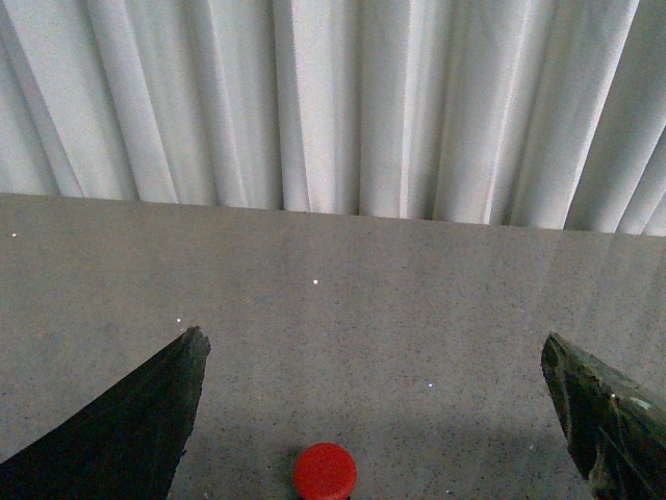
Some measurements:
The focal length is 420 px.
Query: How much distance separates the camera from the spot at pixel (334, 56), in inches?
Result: 23.1 inches
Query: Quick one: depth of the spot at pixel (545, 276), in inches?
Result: 21.5 inches
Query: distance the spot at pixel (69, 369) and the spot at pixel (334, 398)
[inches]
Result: 10.7 inches
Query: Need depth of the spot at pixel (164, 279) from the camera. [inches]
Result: 21.7 inches
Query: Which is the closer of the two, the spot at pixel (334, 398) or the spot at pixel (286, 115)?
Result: the spot at pixel (334, 398)
